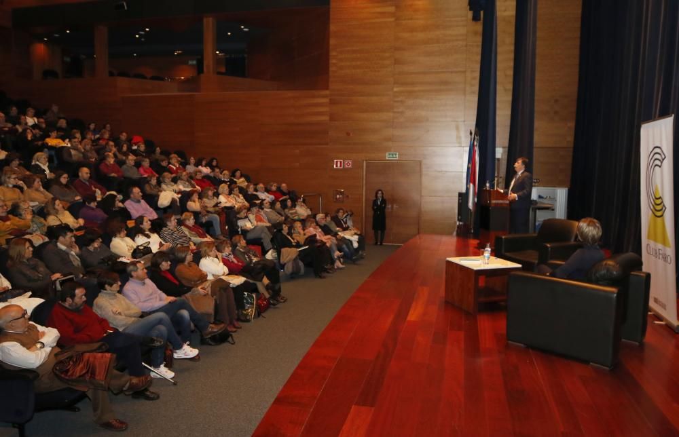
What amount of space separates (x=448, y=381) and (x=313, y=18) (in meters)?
10.9

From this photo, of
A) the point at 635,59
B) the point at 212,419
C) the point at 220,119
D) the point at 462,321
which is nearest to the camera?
the point at 212,419

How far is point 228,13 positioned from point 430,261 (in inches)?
340

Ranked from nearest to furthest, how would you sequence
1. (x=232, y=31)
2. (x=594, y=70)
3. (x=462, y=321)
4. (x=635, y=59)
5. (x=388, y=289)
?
(x=462, y=321), (x=388, y=289), (x=635, y=59), (x=594, y=70), (x=232, y=31)

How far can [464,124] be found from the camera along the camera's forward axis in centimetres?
1063

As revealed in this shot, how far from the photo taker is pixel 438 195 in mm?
10984

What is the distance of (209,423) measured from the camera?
3146mm

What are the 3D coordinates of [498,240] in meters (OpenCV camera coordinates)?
(1.72, 0.24, 5.66)

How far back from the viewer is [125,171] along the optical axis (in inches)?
329

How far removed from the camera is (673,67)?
5.24 m

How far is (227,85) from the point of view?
42.7 feet

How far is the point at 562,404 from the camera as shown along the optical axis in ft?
9.36

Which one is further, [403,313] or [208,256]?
[208,256]

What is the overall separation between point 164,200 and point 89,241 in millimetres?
2652

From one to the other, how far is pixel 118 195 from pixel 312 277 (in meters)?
3.05

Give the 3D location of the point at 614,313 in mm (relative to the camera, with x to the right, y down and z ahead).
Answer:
(1692, 582, 3211)

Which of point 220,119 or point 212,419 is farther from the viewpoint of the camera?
point 220,119

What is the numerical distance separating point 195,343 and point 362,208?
705cm

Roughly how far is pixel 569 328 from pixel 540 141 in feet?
24.7

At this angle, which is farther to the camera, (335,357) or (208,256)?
(208,256)

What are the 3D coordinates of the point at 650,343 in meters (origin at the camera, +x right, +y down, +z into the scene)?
(2.26, 0.90, 3.79)

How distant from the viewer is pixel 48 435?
3006mm

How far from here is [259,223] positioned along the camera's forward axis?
8133 millimetres
